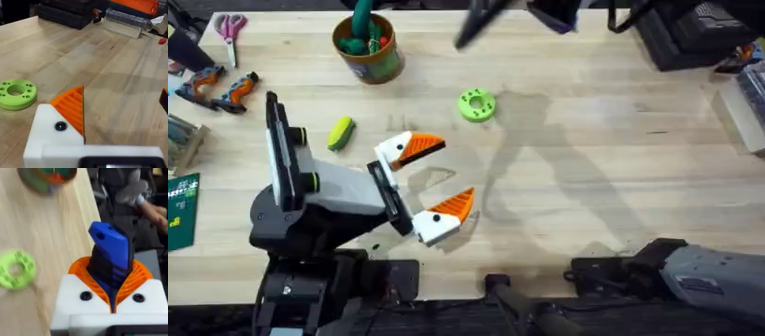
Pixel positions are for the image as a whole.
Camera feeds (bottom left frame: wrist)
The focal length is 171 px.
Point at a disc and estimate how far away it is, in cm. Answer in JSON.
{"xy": [13, 269], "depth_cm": 38.2}
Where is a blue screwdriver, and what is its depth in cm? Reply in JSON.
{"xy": [109, 254], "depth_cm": 15.8}
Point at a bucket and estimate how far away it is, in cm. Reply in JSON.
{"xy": [49, 175], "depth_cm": 42.5}
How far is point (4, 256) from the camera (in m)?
0.382
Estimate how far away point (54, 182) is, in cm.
43.3
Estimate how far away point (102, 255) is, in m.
0.160
